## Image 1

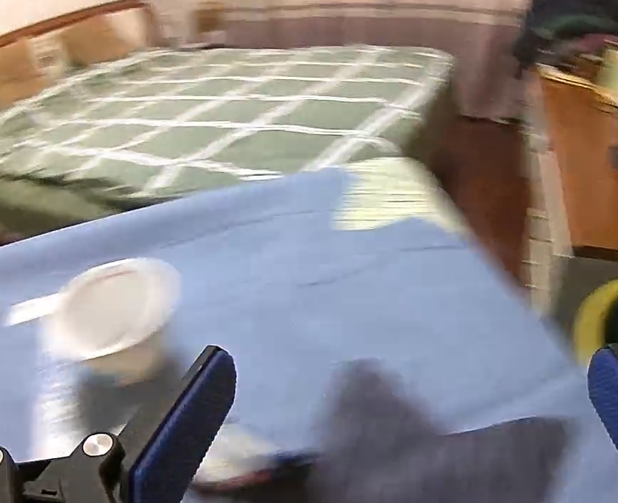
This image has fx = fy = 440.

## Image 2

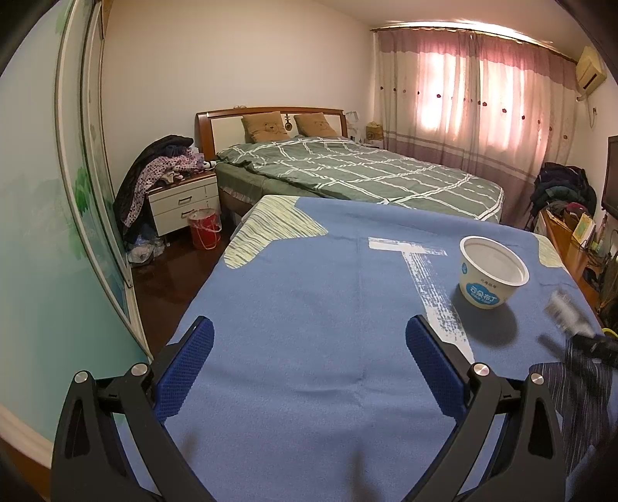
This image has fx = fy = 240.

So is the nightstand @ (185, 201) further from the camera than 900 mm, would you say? Yes
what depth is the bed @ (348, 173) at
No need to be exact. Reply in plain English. The distance between the camera and the bed @ (348, 173) comes out to 1384 mm.
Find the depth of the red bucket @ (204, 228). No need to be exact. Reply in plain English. The red bucket @ (204, 228) sits 1609 mm from the camera.
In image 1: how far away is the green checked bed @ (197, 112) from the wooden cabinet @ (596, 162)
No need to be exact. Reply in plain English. Taking depth into account, the wooden cabinet @ (596, 162) and the green checked bed @ (197, 112) are 1226 mm apart.
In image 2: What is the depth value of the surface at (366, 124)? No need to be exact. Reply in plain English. Measured from the camera, the surface at (366, 124) is 3081 mm away.
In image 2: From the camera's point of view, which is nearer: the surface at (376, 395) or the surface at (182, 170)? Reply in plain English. Between the surface at (376, 395) and the surface at (182, 170), the one that comes first in depth is the surface at (376, 395).
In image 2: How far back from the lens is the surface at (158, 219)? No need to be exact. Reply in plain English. The surface at (158, 219) lies at roughly 1514 mm from the camera.
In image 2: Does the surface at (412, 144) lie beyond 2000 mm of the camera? Yes
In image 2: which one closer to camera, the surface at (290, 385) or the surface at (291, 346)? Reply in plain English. Of the surface at (291, 346) and the surface at (290, 385), the one nearer the lens is the surface at (290, 385).
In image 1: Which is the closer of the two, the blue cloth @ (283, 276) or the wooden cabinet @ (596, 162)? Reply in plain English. Between the blue cloth @ (283, 276) and the wooden cabinet @ (596, 162), the lens is nearest to the blue cloth.
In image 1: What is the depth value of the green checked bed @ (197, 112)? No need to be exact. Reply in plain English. The green checked bed @ (197, 112) has a depth from the camera of 1408 mm.
